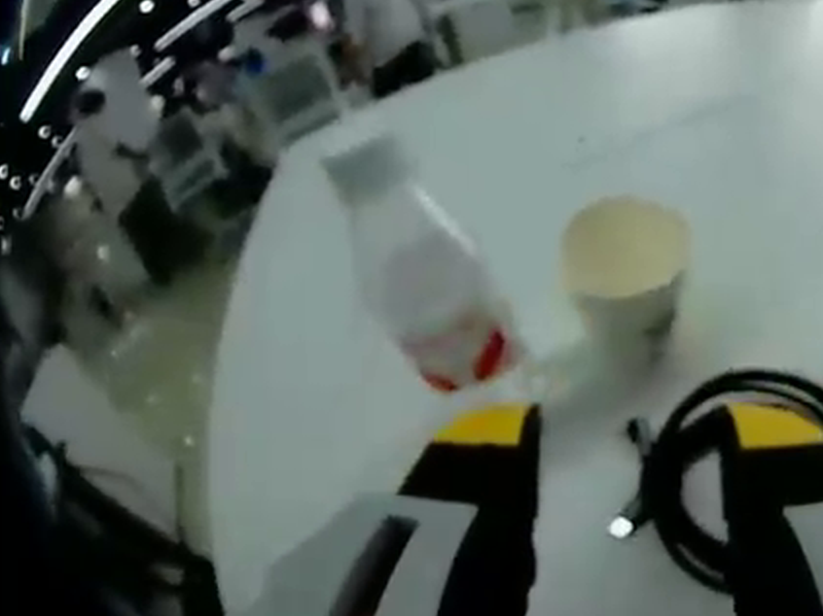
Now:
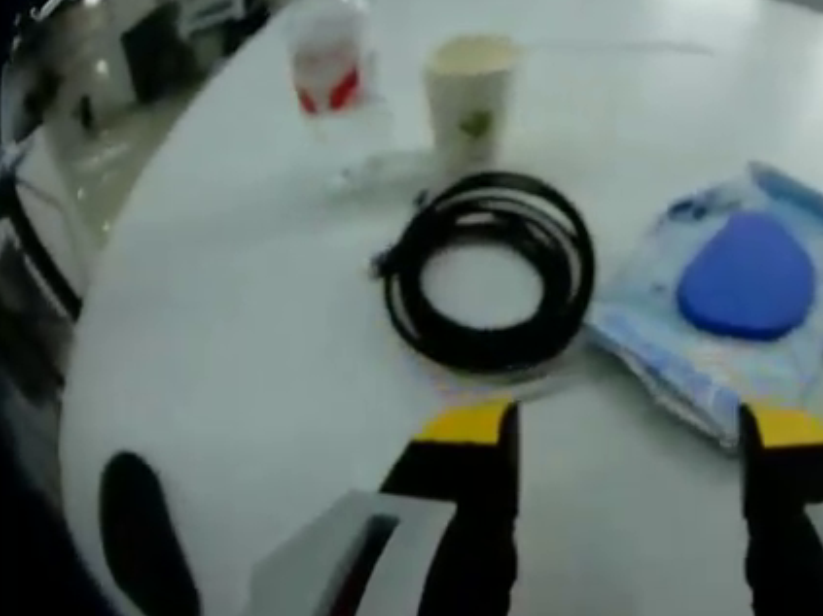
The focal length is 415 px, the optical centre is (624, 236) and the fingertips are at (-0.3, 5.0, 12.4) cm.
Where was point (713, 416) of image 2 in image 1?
out of view
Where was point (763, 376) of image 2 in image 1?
out of view
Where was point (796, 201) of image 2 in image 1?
out of view
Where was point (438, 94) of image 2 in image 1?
[610, 315]
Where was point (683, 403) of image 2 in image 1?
out of view
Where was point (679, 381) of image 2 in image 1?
out of view
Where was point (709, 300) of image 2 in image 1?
out of view
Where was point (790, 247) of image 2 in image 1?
out of view
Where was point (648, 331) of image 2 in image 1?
out of view
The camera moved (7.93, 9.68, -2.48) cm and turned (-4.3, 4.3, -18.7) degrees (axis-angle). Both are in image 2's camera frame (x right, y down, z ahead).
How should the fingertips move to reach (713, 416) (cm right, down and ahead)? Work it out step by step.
In image 1: out of view, so can't triangulate
Estimated depth ~ 15.7 cm
Right of the camera ~ 3.7 cm
Down from the camera ~ 7.5 cm
From the fingertips = (right, down, depth) - fingertips = (3.7, 7.5, 15.7) - (-0.3, 5.0, 12.4) = (4.0, 2.5, 3.3) cm
Between the fingers? no
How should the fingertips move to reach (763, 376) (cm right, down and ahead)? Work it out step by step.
In image 1: out of view, so can't triangulate
Estimated depth ~ 18.4 cm
Right of the camera ~ 6.7 cm
Down from the camera ~ 6.7 cm
From the fingertips = (right, down, depth) - fingertips = (6.7, 6.7, 18.4) - (-0.3, 5.0, 12.4) = (7.0, 1.7, 6.0) cm
Between the fingers? no
